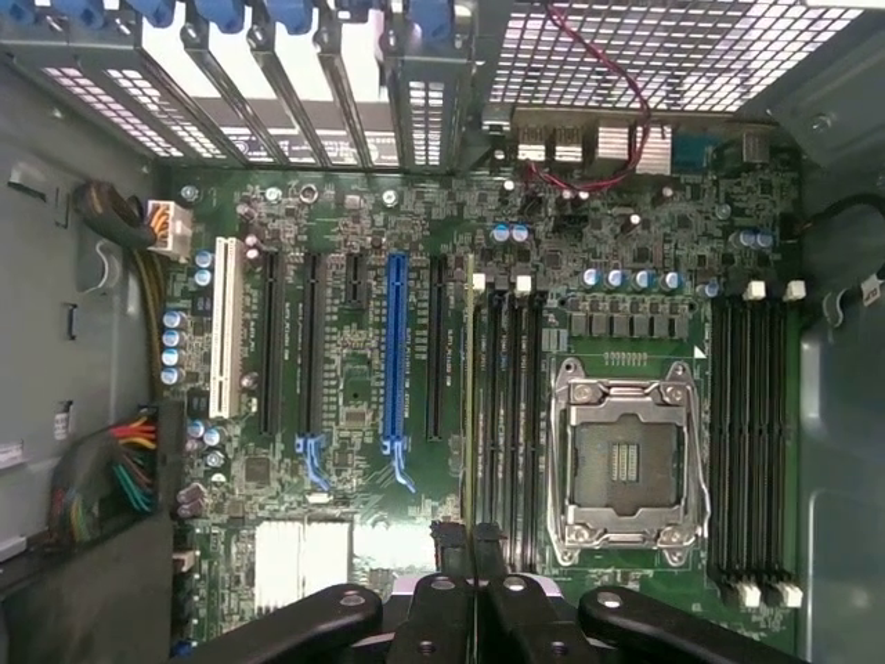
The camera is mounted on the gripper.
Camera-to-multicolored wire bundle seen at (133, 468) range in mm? 235
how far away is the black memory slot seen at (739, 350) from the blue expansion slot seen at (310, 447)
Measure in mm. 219
